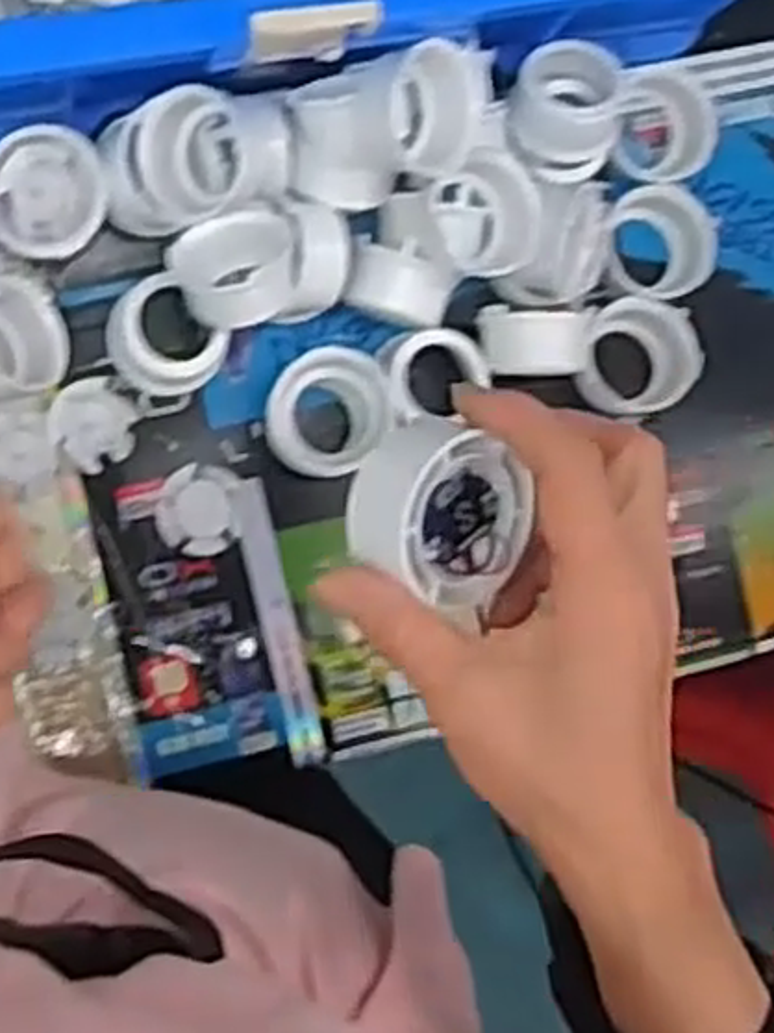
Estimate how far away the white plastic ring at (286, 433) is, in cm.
60.2
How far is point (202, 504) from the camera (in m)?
0.601
